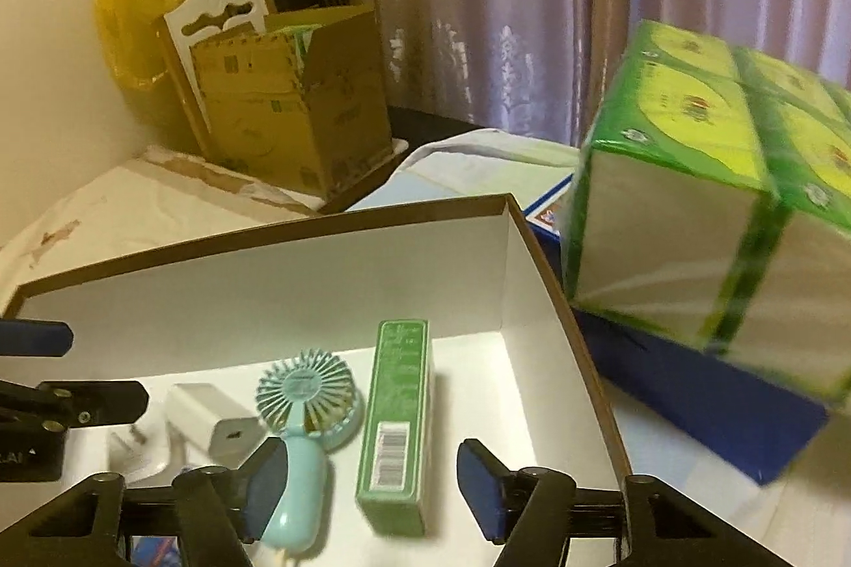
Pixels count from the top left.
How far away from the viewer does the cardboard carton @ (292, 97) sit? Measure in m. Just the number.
0.926

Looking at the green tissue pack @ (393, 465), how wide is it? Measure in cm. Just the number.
3.2

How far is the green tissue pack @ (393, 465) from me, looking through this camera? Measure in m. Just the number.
0.229

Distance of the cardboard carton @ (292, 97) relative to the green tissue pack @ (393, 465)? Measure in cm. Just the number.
90.7

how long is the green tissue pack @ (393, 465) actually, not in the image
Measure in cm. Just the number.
12.2

